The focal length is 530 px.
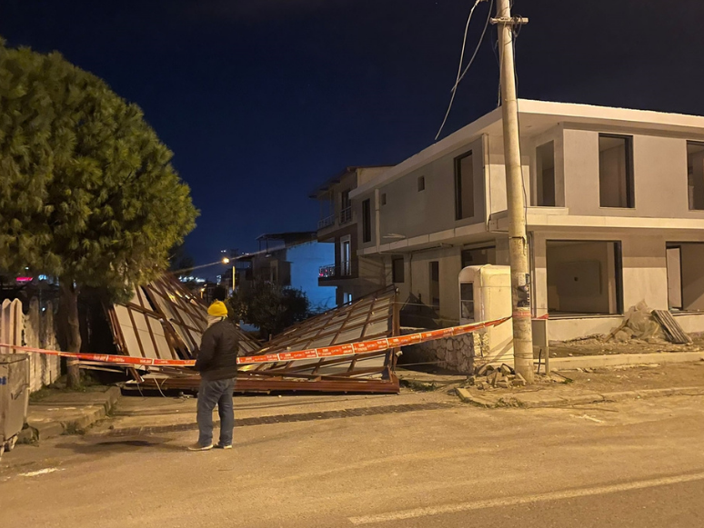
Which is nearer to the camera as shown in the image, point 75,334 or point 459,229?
point 75,334

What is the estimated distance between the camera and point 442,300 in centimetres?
1745

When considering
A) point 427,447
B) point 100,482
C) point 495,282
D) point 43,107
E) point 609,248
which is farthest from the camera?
point 609,248

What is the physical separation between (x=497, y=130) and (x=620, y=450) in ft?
31.6

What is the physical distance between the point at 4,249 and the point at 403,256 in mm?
16211

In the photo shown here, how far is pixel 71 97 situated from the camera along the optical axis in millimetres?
7508

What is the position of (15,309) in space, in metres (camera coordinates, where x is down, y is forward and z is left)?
(0.62, 7.26, 4.61)

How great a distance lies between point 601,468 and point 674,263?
14.7 metres

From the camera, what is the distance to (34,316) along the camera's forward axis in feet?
27.2

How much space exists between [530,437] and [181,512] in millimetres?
4036

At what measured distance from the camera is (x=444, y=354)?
37.6 ft

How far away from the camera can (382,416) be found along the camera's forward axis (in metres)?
7.40

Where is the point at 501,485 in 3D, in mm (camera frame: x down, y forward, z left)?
(1960, 4676, -1322)

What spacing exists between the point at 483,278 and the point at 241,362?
469cm

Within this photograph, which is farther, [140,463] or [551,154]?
[551,154]

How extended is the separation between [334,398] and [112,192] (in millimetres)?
4702

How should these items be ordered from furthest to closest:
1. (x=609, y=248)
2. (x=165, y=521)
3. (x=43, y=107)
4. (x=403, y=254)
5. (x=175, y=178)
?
(x=403, y=254)
(x=609, y=248)
(x=175, y=178)
(x=43, y=107)
(x=165, y=521)

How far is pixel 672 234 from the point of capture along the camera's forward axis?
579 inches

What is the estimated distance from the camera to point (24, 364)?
589 centimetres

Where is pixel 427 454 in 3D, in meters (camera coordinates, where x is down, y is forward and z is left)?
(2.03, 5.61, -0.80)

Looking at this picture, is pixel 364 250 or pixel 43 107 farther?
pixel 364 250

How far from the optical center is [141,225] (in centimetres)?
783

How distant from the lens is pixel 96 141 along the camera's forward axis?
7660 millimetres
